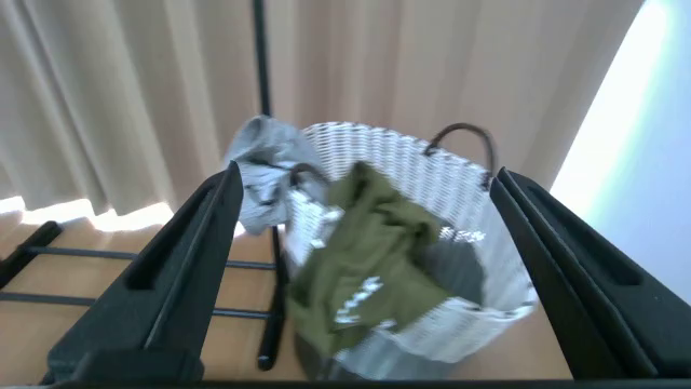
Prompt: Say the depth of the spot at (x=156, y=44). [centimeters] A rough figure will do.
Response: 80 cm

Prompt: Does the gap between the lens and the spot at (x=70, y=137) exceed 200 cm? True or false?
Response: false

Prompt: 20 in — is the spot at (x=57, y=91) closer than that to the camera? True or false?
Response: false

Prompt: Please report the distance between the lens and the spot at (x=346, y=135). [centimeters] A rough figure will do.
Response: 75 cm

